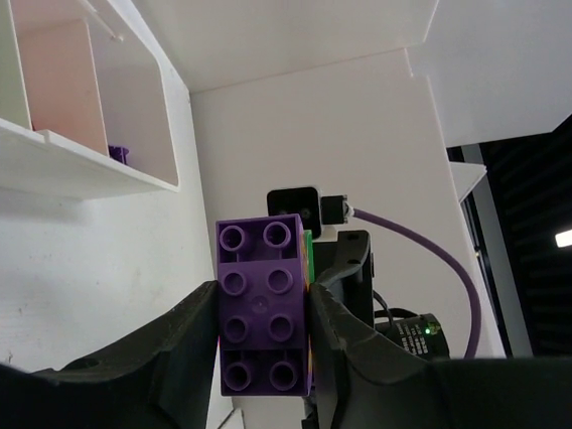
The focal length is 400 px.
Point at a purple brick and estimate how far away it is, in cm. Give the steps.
Pixel: (261, 262)
Endpoints: (259, 219), (266, 394)
Apparent size = √((266 − 259)² + (394 − 219)²) = 175 px
Physical size ≈ 6.3 cm
Depth = focal length × physical size / apparent size = 400 × 6.3 / 175 = 14.4 cm
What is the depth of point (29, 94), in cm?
31.3
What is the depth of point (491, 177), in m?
3.832
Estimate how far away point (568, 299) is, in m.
3.181
